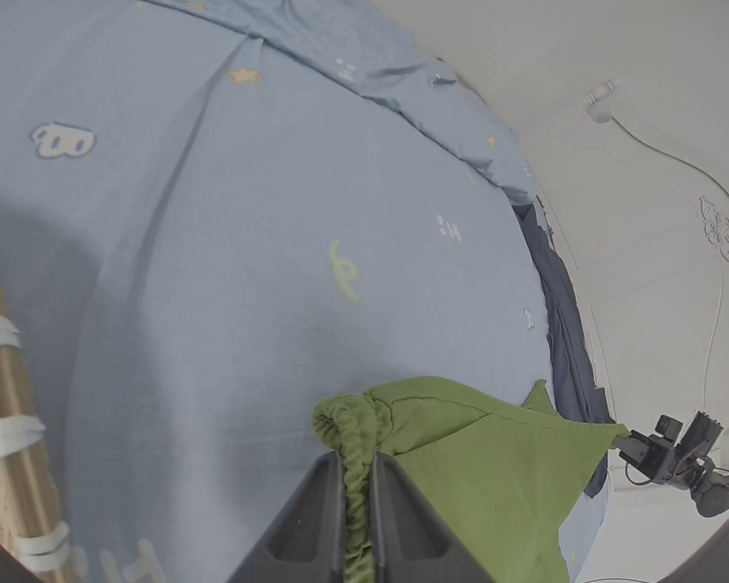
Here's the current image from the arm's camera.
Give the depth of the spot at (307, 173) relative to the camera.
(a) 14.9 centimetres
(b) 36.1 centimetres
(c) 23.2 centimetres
(c)
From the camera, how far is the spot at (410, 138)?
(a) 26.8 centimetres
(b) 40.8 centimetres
(b)
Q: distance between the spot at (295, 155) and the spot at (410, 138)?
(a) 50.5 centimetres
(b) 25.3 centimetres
(b)
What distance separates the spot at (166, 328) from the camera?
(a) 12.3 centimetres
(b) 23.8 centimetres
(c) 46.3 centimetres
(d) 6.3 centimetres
(a)
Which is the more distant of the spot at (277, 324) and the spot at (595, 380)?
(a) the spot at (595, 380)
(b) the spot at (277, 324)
(a)
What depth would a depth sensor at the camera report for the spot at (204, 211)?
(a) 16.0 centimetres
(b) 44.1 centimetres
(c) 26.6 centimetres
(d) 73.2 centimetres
(a)
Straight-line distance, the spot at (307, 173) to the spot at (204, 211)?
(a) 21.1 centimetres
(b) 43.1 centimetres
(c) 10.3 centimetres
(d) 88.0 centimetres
(c)
